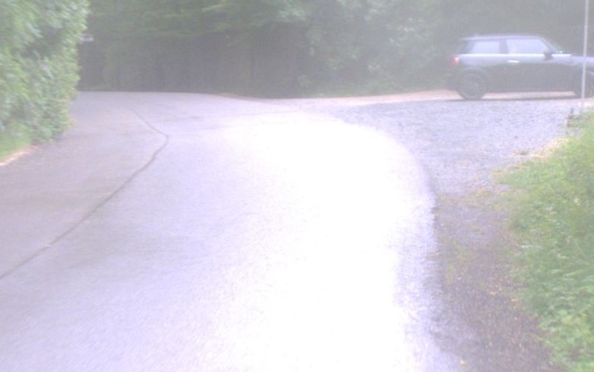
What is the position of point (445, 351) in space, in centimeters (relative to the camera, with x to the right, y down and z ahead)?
(85, 95, 1477)

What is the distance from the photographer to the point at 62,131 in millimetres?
43342

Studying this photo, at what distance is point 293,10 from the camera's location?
7093cm

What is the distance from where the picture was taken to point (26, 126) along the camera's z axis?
34880mm

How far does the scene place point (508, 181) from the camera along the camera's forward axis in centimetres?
2932

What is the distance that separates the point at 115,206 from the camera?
24.7 m

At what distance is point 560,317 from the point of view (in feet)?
58.1

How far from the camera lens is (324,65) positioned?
74671 mm

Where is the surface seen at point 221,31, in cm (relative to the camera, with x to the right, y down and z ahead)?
(-234, -475, 7898)

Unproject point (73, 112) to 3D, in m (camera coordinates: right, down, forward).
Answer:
(-4.00, -1.30, 45.48)

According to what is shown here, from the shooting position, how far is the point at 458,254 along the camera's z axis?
20.5 m

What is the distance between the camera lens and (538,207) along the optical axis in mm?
26642
